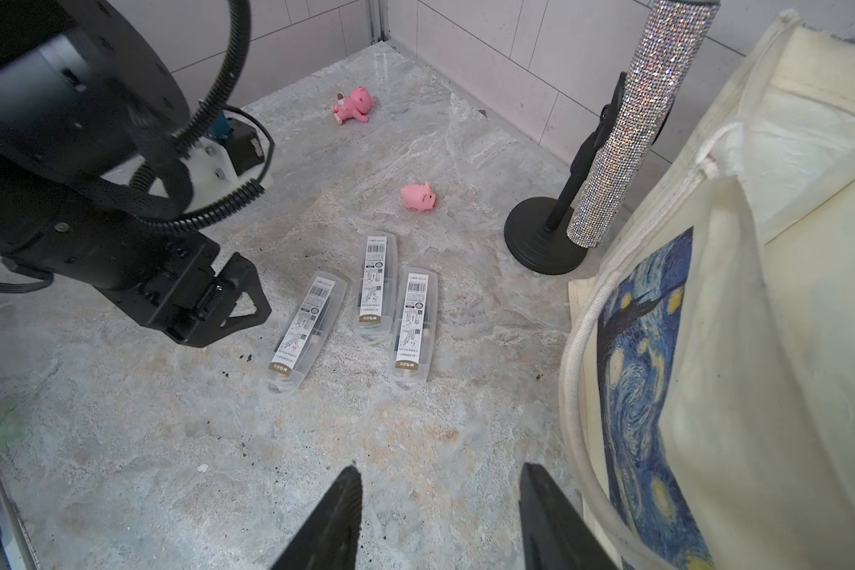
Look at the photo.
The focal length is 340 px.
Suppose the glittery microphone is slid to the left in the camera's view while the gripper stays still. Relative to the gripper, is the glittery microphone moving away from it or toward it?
Toward it.

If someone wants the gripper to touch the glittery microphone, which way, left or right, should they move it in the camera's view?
Right.

